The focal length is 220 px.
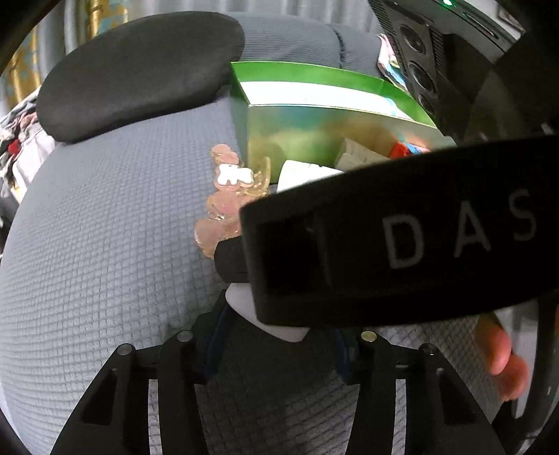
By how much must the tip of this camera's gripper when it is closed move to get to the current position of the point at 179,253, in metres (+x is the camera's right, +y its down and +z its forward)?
(-0.065, -0.025, 0.001)

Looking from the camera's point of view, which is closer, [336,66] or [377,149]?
[377,149]

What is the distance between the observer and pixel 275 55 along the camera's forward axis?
1.254 feet

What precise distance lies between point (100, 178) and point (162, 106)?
0.150 meters

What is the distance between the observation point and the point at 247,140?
132 mm

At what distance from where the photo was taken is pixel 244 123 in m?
0.132

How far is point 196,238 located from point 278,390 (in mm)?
94

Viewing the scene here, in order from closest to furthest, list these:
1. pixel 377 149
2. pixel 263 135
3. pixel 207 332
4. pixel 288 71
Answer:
pixel 207 332 < pixel 263 135 < pixel 377 149 < pixel 288 71

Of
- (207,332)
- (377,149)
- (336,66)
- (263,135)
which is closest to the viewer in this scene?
(207,332)

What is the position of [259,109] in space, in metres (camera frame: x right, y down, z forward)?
(-0.011, -0.079, 0.114)

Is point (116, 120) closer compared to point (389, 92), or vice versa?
point (116, 120)

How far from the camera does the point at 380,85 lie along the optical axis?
278 mm

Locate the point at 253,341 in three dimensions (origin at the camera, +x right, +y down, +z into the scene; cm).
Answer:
(-1.3, 5.4, 10.5)

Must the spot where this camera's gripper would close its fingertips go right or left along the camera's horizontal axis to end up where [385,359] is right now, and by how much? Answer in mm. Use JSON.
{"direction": "right", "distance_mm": 36}

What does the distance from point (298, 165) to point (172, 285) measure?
0.113 metres

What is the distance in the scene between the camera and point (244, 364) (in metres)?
0.097

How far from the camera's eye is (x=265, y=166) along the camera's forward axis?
0.144 m

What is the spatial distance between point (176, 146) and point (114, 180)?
3.06 inches

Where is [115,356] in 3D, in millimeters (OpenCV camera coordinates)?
(-61, 44, 55)

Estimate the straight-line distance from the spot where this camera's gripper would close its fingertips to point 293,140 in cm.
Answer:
10.4

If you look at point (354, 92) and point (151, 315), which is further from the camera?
point (354, 92)

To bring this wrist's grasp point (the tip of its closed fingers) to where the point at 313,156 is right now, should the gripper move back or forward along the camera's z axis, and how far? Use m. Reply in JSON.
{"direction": "forward", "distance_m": 0.024}

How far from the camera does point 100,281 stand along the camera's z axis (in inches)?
4.34

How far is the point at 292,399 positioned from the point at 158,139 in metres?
0.282

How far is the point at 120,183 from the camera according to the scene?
0.540 ft

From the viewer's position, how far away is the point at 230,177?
13.2cm

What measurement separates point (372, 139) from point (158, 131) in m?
0.253
